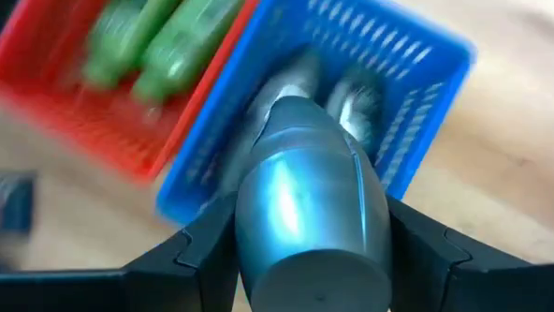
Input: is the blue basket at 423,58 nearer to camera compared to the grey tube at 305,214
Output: No.
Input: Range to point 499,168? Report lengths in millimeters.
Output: 210 millimeters.
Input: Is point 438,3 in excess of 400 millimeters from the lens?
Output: No.
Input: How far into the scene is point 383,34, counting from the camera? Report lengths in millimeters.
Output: 171 millimeters.
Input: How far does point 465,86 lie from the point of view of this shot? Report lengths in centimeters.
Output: 21.2 centimeters.
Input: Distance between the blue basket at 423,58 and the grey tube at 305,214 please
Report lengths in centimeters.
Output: 14.4 centimeters.
